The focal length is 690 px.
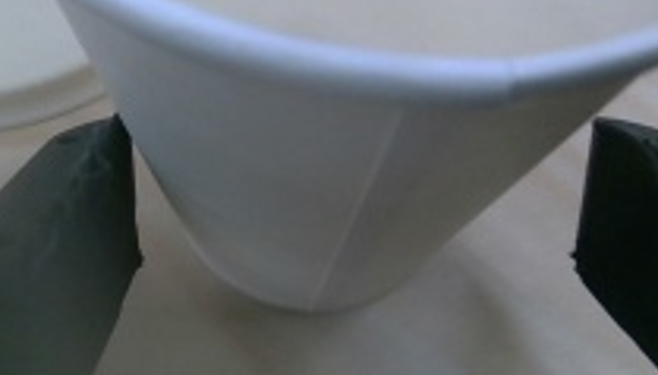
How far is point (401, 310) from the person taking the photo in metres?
0.129

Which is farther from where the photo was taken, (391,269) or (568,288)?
(568,288)

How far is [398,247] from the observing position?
0.088 m

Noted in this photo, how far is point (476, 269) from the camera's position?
0.133 metres

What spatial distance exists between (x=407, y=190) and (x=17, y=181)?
45 mm

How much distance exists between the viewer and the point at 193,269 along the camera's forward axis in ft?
0.418

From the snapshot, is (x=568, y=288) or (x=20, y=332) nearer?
(x=20, y=332)

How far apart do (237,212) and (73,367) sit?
2.6 centimetres

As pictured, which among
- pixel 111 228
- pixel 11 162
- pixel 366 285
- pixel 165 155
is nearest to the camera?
pixel 165 155

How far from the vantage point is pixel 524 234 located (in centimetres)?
13.7

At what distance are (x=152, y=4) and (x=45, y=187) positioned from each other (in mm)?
44

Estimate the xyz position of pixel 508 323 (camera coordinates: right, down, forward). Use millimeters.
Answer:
(33, 24, 130)

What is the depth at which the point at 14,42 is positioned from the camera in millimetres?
133

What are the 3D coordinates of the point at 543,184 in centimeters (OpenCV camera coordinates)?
(4.3, -0.1, 14.2)

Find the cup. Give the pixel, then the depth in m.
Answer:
[341, 58], 0.038 m

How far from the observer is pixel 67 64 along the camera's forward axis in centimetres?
13.4

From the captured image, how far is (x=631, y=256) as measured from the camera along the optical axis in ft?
0.287

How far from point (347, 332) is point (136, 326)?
0.037m
